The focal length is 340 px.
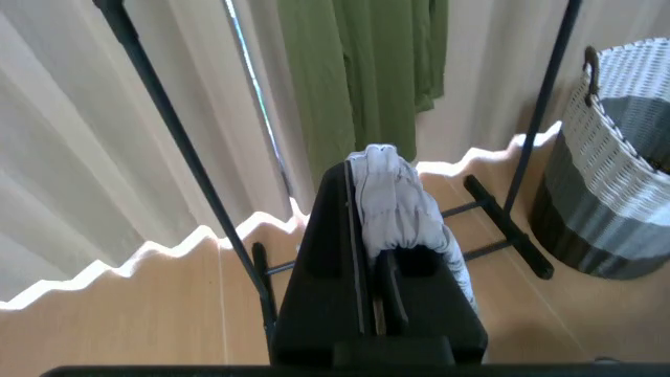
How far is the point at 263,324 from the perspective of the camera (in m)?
0.950

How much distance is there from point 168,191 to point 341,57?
2.594 ft

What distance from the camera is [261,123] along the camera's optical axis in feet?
2.918

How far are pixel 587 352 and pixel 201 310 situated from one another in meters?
0.994

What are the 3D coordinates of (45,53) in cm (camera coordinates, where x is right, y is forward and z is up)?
(-56.3, 67.8, 26.4)

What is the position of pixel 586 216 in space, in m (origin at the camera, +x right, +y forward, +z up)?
(0.567, 0.760, -0.063)

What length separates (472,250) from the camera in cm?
98.8

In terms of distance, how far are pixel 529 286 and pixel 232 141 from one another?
88.8cm

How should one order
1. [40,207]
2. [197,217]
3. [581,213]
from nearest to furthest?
[581,213] < [40,207] < [197,217]

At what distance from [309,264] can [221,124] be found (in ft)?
2.985

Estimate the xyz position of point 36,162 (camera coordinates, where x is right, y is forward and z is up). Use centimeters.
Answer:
(-72.5, 84.5, 6.2)

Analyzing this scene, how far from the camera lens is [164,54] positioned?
2.479 feet

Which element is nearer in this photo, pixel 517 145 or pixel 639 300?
pixel 639 300

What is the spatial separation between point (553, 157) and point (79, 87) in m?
1.142

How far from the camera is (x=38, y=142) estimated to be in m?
0.826

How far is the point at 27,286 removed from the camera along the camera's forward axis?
3.649ft

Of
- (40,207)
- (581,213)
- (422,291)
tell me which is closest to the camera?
(422,291)

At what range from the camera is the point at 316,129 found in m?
0.464

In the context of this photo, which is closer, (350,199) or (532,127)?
(350,199)

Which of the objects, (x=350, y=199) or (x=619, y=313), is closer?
(x=350, y=199)

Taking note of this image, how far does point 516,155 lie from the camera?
1.231 meters

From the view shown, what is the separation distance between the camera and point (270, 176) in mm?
1030

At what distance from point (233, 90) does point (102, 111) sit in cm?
30.2
